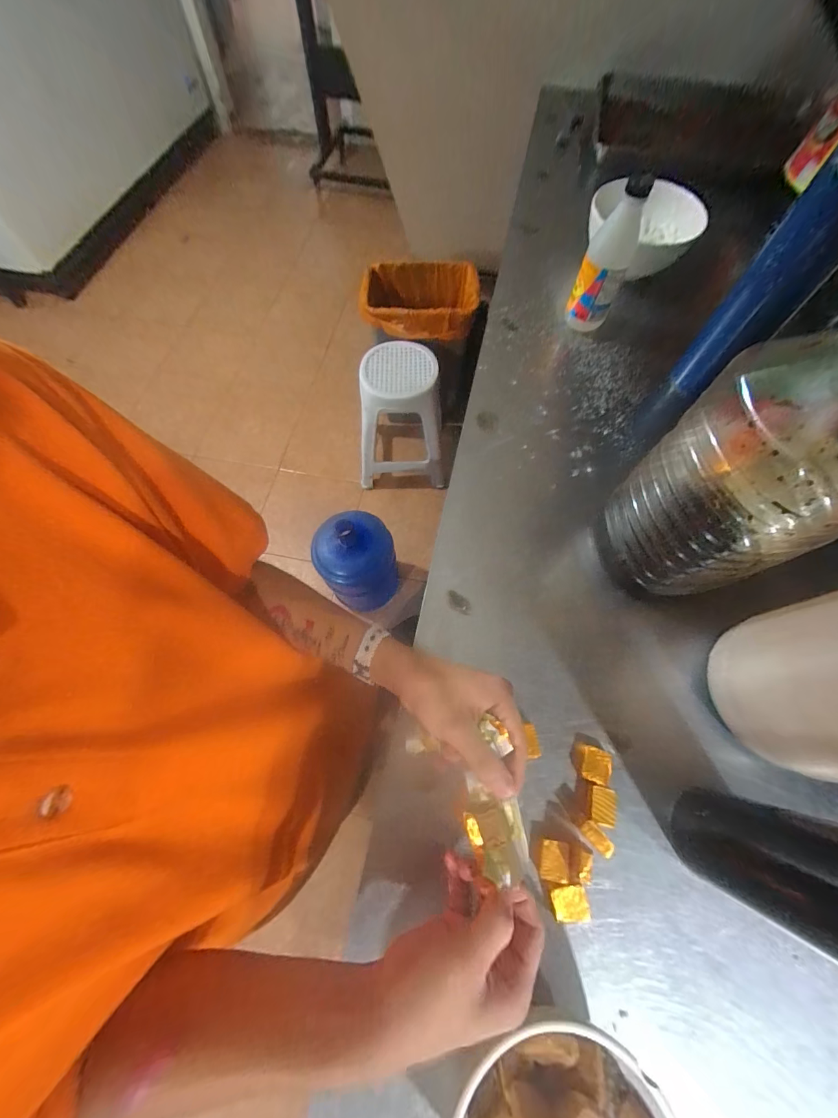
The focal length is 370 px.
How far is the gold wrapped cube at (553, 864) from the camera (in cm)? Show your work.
Opposite edges: (554, 839), (554, 884)
Real size ≈ 4.0 cm
Size in pixels = 884 − 839 = 45 px
Depth = focal length × real size / size in pixels = 370 × 4.0 / 45 = 32.9 cm
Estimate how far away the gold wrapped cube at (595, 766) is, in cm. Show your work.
Opposite edges: (601, 749), (591, 782)
Real size ≈ 3.5 cm
Size in pixels = √((601 − 591)² + (782 − 749)²) = 34 px
Depth = focal length × real size / size in pixels = 370 × 3.5 / 34 = 38.1 cm
